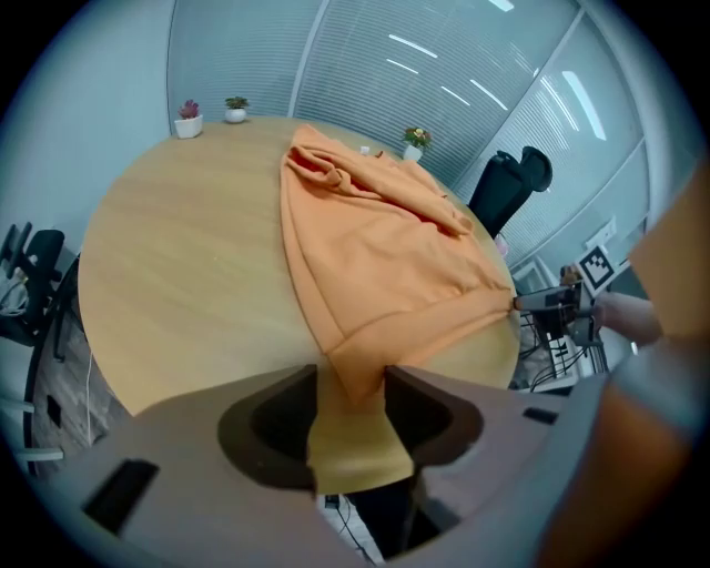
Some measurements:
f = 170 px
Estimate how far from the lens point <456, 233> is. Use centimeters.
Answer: 28.8 centimeters
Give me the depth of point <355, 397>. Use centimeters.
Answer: 10.7 centimeters
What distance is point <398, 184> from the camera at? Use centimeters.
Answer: 25.8 centimeters
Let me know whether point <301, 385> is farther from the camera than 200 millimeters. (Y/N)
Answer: N
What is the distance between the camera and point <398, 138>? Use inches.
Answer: 29.7 inches
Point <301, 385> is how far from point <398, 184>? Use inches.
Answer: 12.1 inches
